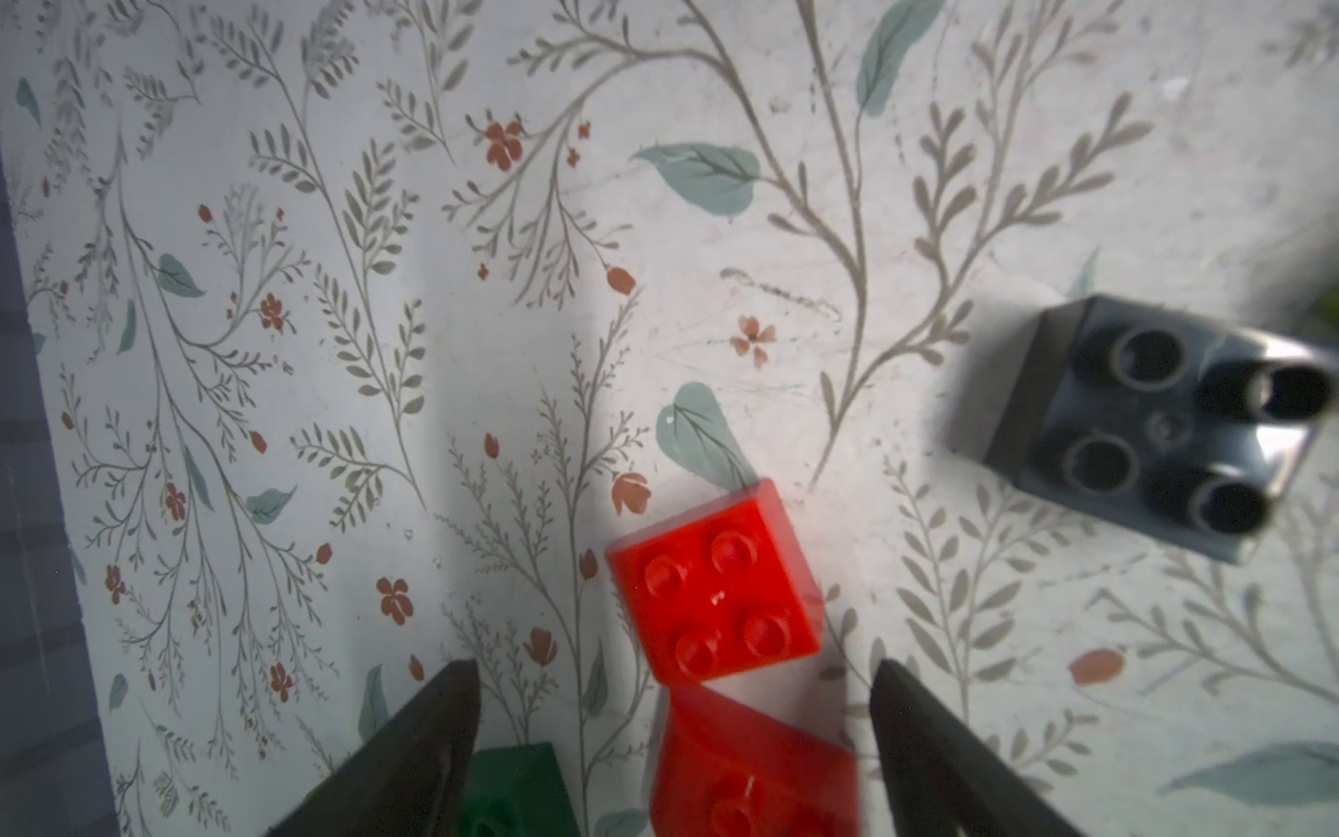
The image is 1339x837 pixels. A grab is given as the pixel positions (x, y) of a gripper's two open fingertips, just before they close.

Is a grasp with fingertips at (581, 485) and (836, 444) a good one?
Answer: No

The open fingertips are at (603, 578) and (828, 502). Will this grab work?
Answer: Yes

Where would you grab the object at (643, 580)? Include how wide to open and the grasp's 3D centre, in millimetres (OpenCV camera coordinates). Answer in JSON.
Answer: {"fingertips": [[671, 461], [764, 690]], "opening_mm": 56, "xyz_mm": [12, 36, 114]}

